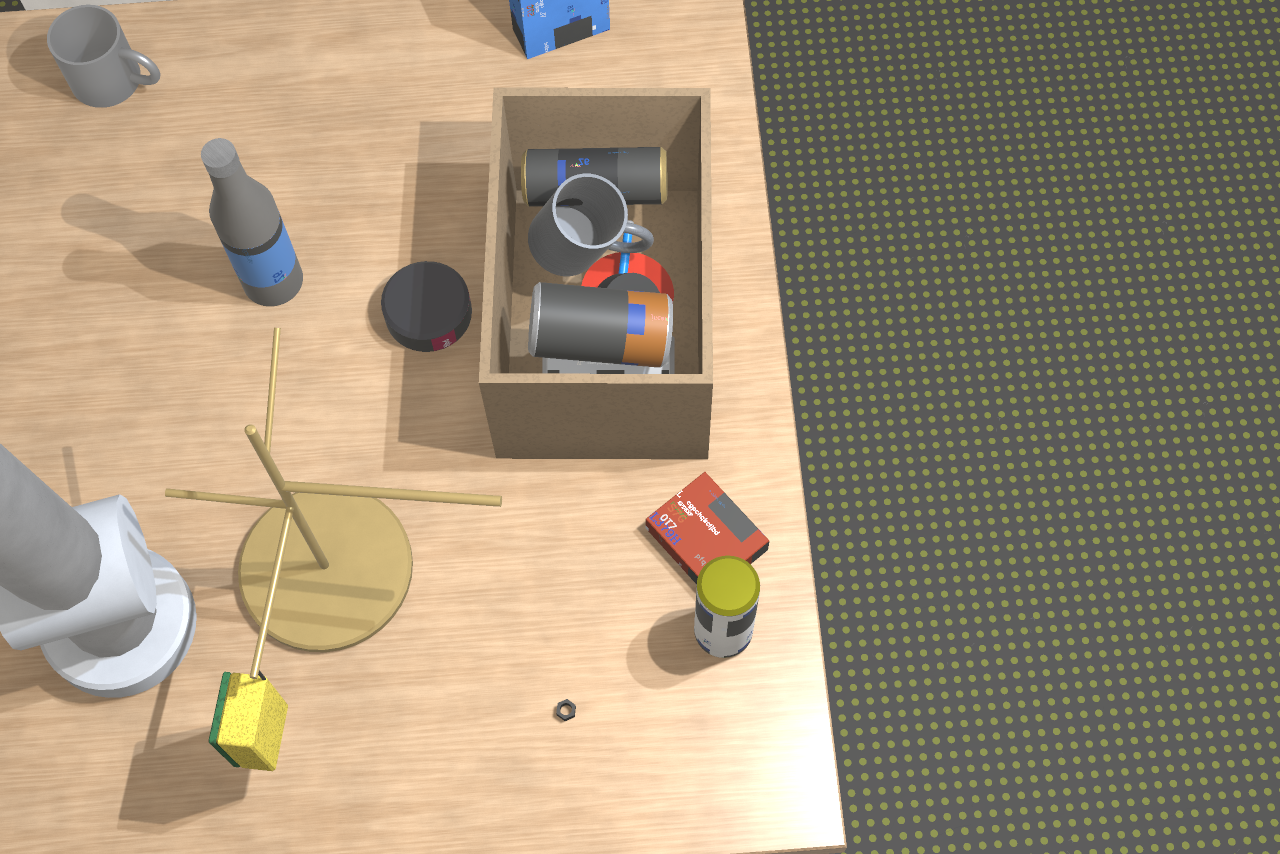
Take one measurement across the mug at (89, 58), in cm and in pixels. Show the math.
Actual size ≈ 7.1 cm
Endpoints: (63, 73), (125, 38)
Size in pixels = √((125 − 63)² + (73 − 38)²) = 71 px
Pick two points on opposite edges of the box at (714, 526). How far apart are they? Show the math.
Actual size ≈ 7.6 cm
Endpoints: (677, 561), (737, 506)
Size in pixels = √((737 − 677)² + (561 − 506)²) = 81 px
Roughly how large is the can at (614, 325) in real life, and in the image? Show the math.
Actual size ≈ 12.3 cm
Endpoints: (530, 318), (671, 331)
Size in pixels = √((671 − 530)² + (331 − 318)²) = 142 px
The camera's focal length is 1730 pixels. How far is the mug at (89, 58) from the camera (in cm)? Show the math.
Distance = focal length × actual size / size in pixels = 1730 × 7.1 / 71 = 173.0 cm
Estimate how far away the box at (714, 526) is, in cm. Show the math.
Distance = focal length × actual size / size in pixels = 1730 × 7.6 / 81 = 162.3 cm
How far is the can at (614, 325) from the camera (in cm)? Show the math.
Distance = focal length × actual size / size in pixels = 1730 × 12.3 / 142 = 149.9 cm
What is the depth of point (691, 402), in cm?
151.4
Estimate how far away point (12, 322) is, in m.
1.700
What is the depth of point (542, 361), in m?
1.673
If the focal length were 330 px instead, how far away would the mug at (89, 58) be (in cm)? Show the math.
Distance = focal length × actual size / size in pixels = 330 × 7.1 / 71 = 33.0 cm
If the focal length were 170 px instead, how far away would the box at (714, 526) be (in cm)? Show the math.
Distance = focal length × actual size / size in pixels = 170 × 7.6 / 81 = 16.0 cm
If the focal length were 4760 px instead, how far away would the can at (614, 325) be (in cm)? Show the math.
Distance = focal length × actual size / size in pixels = 4760 × 12.3 / 142 = 412.3 cm
